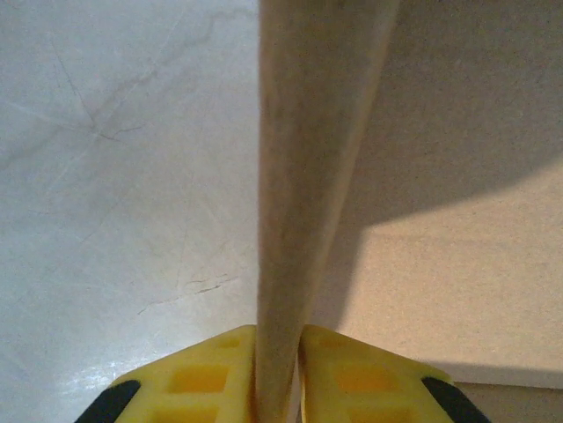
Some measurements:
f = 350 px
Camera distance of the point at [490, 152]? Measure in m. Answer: 0.150 m.
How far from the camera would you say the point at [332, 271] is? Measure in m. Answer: 0.154 m.
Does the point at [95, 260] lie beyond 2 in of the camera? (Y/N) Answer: Y.
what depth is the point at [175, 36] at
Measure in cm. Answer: 11.5 cm.
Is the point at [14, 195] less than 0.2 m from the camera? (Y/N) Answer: Y.
